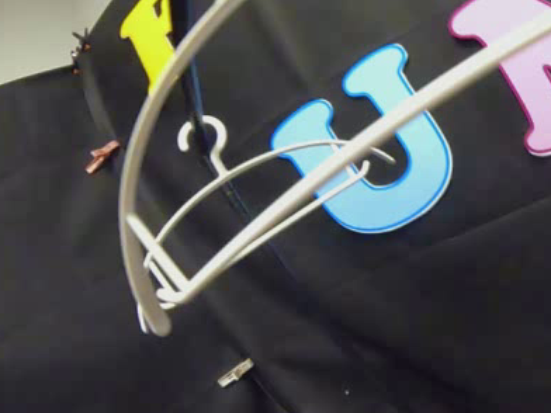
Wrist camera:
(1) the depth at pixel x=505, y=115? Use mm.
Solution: 576 millimetres
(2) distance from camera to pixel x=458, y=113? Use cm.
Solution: 62.2 centimetres
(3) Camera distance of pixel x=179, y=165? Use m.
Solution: 1.101 metres
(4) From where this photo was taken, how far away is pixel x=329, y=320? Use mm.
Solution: 913 millimetres
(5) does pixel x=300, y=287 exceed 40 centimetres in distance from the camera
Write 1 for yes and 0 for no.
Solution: 1
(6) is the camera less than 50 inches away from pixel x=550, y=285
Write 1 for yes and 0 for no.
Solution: 1
